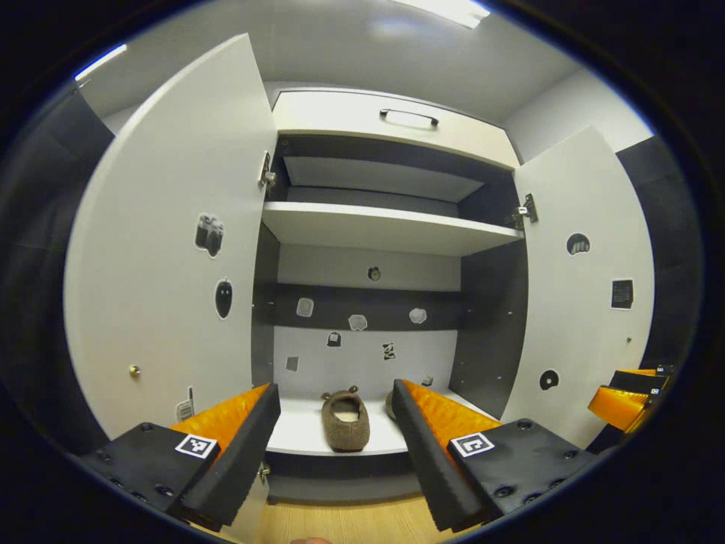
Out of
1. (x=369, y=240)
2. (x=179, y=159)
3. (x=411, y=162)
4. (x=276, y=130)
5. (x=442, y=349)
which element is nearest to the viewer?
(x=179, y=159)

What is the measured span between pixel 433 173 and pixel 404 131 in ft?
0.480

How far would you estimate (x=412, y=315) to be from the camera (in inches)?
23.62

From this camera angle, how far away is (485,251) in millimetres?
528

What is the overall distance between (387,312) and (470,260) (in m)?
0.267

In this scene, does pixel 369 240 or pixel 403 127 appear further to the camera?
pixel 369 240

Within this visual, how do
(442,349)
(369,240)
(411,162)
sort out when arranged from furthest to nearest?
(442,349)
(369,240)
(411,162)

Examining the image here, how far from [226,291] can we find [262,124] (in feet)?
0.882

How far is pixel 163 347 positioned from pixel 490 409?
1.949 feet

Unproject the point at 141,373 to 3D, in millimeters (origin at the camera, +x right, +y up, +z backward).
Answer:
(-128, -69, -84)

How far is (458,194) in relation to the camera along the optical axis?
571 mm

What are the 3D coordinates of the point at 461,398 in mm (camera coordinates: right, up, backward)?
(279, -380, -529)

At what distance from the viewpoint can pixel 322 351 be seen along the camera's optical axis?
1.858 feet

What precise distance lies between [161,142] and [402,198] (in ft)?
1.914

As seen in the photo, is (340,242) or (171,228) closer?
(171,228)

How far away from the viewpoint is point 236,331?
25.0cm

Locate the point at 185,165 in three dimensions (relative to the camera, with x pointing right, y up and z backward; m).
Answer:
(-0.126, 0.091, -0.125)

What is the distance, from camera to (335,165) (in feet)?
1.502

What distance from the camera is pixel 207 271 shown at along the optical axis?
181 mm

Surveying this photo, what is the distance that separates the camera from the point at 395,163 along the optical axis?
432 millimetres

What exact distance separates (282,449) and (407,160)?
2.168 ft

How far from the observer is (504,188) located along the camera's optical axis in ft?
1.451

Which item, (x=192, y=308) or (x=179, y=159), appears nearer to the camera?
(x=179, y=159)
